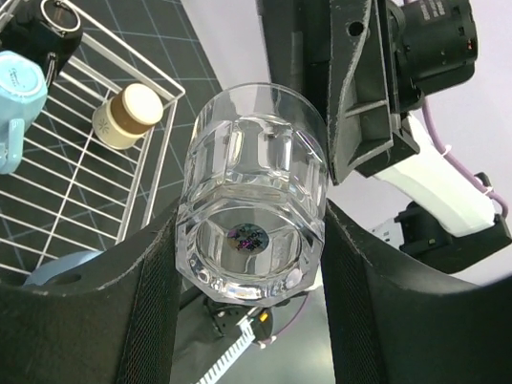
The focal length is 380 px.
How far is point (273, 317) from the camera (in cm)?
75.4
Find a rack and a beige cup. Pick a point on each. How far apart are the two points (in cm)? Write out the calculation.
Rack: at (70, 201), depth: about 53.2 cm
Beige cup: at (124, 117), depth: about 53.0 cm
Gap in the image plane: about 14.2 cm
Depth gap = 53.2 - 53.0 = 0.2 cm
Distance = sqrt(gap in the image plane^2 + depth gap^2) = sqrt(14.2^2 + 0.2^2) = 14.2 cm
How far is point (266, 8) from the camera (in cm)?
19.7
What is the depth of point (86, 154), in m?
0.58
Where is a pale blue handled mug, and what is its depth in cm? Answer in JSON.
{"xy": [2, 91], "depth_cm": 36.8}
